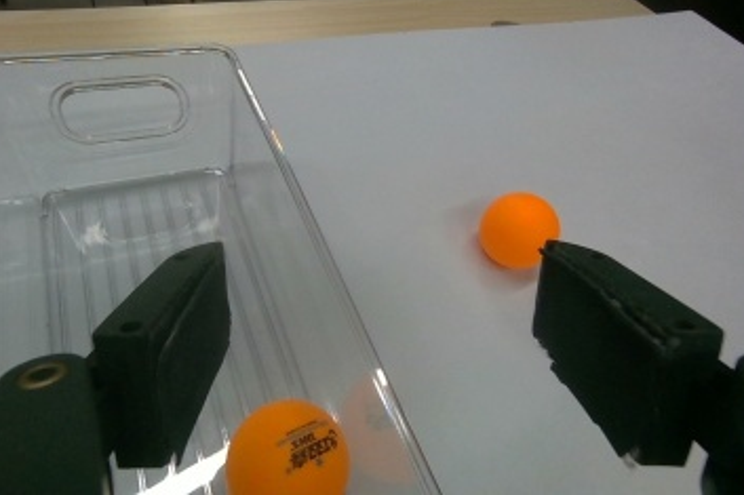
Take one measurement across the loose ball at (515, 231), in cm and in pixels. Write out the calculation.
True span ~ 4.1 cm
Opposite edges: (493, 263), (541, 196)
Span in pixels = sqrt((541 - 493)**2 + (263 - 196)**2) = 82 px
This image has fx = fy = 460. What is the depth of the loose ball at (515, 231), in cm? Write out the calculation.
Distance from the camera = focal length * true span / span in pixels = 460 * 4.1 / 82 = 23.0 cm
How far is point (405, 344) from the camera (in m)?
0.207
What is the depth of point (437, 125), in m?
0.310
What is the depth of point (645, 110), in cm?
37.3
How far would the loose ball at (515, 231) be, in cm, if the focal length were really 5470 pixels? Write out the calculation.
Distance from the camera = focal length * true span / span in pixels = 5470 * 4.1 / 82 = 273.5 cm
